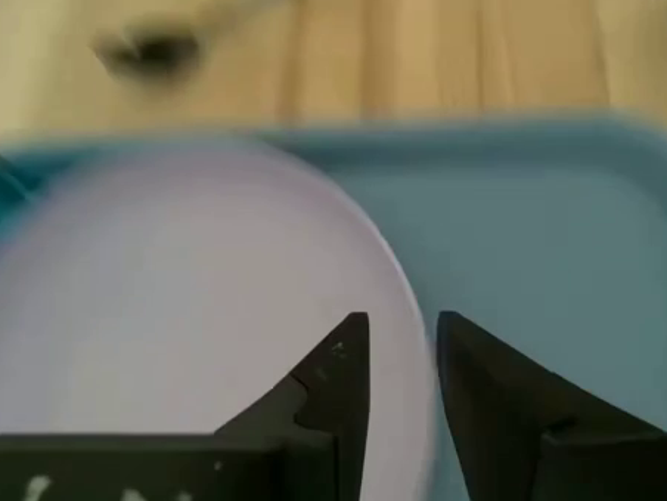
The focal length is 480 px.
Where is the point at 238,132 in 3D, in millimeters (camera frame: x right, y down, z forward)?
(-59, -74, 304)

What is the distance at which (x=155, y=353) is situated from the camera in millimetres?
263

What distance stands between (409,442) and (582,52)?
0.238m

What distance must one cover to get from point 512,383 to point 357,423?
26mm

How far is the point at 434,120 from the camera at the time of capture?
0.278 metres

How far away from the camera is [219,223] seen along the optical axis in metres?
0.273

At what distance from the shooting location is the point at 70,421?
262 mm

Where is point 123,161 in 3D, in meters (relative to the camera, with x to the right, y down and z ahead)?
(-0.120, -0.051, 0.282)

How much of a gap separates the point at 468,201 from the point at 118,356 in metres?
0.210

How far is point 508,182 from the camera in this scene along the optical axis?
0.835ft

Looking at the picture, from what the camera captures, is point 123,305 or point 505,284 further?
point 123,305

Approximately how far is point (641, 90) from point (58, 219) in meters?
0.336

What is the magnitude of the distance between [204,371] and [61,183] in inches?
6.17

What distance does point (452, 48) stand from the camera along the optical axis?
0.953ft

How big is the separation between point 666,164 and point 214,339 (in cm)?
24.5

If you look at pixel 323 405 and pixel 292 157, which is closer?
pixel 323 405

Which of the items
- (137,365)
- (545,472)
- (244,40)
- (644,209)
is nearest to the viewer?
(545,472)

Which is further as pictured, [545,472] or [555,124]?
[555,124]

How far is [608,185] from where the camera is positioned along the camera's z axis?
242 mm

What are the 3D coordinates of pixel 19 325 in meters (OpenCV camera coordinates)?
(-0.178, 0.043, 0.279)

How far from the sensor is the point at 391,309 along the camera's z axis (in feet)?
0.737

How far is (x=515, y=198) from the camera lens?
0.251 m

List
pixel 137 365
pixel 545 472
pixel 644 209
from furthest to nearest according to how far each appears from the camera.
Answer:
1. pixel 137 365
2. pixel 644 209
3. pixel 545 472
